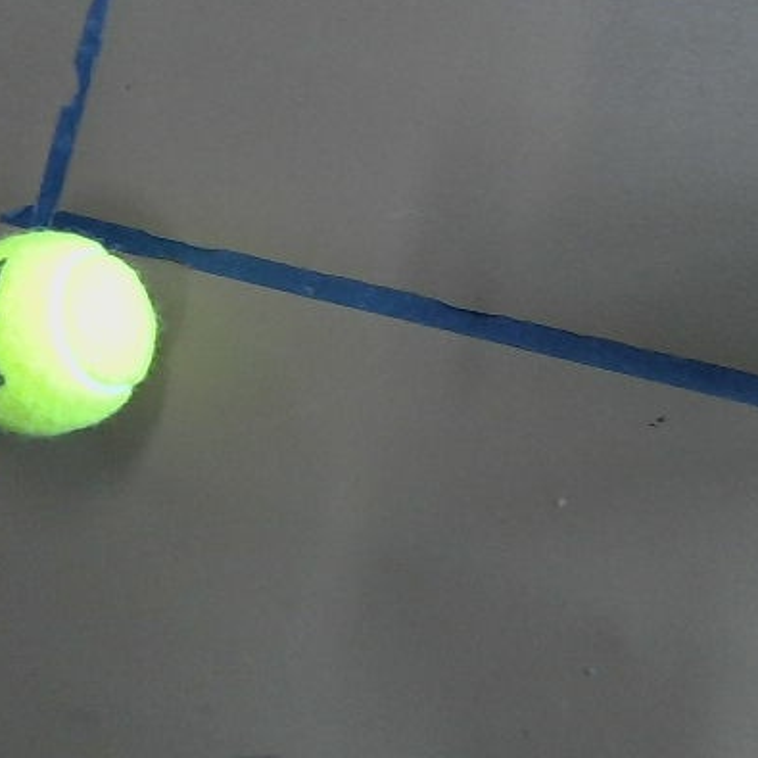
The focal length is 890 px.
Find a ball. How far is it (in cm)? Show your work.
Pixel: (45, 325)
Endpoints: (45, 231), (45, 434)
Span in pixels = 434 - 231 = 203 px
Physical span ≈ 6.7 cm
Distance = focal length · physical span / span in pixels = 890 · 6.7 / 203 = 29.4 cm
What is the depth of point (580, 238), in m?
0.309
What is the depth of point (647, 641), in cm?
29.2
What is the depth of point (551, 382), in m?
0.306
